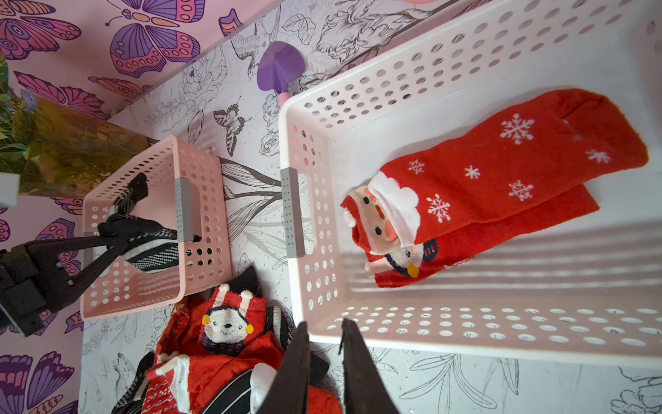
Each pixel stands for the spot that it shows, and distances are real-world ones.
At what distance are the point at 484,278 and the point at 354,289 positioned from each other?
126 millimetres

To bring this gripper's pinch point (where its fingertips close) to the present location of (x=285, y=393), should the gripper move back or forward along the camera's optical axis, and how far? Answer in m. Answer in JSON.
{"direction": "back", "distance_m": 0.034}

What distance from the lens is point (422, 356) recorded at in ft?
0.750

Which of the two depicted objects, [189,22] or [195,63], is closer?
[189,22]

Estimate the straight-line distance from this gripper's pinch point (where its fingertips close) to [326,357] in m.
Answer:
0.214

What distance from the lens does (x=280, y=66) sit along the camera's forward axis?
12.66 inches

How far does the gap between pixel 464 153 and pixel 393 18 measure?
18.7 centimetres

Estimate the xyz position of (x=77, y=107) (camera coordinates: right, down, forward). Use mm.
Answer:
(-666, -238, 625)

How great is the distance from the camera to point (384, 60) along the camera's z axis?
0.193 m

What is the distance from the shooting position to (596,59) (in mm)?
189

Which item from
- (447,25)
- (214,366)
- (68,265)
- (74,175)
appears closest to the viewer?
(447,25)

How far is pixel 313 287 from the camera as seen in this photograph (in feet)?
0.723

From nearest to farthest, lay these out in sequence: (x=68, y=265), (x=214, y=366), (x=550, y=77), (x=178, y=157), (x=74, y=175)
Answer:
(x=550, y=77) < (x=214, y=366) < (x=178, y=157) < (x=74, y=175) < (x=68, y=265)

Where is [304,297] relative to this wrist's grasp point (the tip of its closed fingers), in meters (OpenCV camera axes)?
(-0.018, 0.028, 0.111)

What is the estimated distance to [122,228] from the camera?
11.02 inches

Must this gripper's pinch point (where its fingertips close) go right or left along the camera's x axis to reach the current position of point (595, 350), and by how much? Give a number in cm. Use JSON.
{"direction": "right", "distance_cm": 14.2}

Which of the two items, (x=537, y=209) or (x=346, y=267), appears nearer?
(x=537, y=209)

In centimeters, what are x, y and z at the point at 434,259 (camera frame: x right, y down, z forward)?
(10.1, 4.8, 21.3)

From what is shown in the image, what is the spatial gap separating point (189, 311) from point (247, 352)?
4.87 inches

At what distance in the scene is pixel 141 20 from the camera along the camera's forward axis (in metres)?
0.414

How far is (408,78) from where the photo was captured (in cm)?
21.4

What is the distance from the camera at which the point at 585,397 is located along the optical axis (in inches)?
6.95

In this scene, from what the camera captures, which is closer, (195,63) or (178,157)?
(178,157)

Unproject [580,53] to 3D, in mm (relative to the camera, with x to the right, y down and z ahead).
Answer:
(213, -115, 193)

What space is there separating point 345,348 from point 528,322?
0.525 ft

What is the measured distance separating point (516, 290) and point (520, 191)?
80mm

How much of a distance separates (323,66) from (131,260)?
0.352 metres
